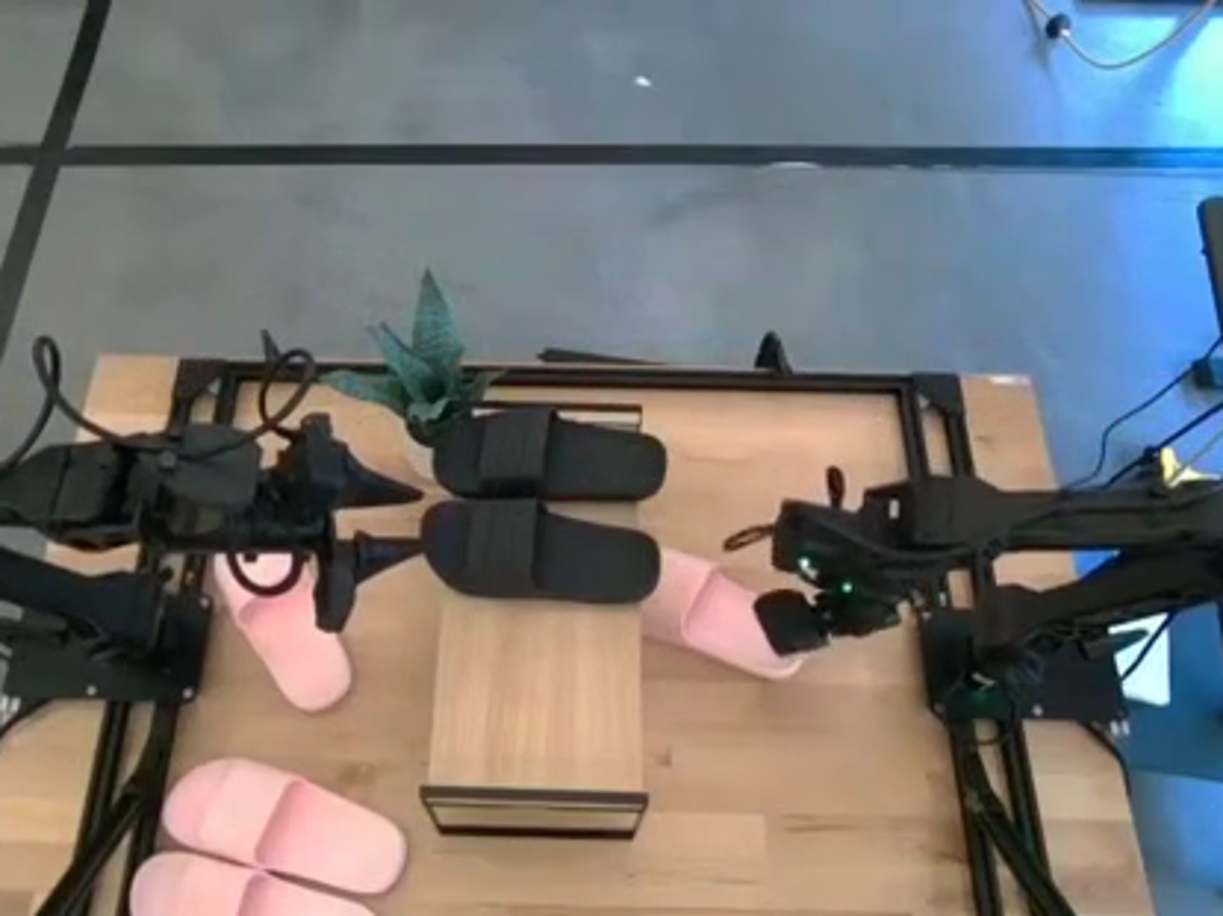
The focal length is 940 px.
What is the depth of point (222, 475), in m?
0.622
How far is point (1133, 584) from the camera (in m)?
0.807
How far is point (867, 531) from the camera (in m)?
0.797
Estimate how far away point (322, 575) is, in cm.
69.0
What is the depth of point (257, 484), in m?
0.710
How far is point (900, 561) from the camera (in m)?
0.762
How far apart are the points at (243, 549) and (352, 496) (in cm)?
10.7
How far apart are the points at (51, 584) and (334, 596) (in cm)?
36.0
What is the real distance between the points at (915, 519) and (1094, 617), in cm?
22.7
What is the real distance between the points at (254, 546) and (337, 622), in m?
0.086
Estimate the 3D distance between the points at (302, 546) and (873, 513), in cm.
47.3
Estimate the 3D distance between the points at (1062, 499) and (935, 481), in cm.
9.2
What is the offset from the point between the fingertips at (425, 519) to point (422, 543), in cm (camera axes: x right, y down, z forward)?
0.1, 1.9, -2.4
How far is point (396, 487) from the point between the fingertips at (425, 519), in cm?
3.6
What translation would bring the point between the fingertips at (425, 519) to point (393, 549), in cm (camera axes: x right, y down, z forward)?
-2.0, 2.4, -4.4
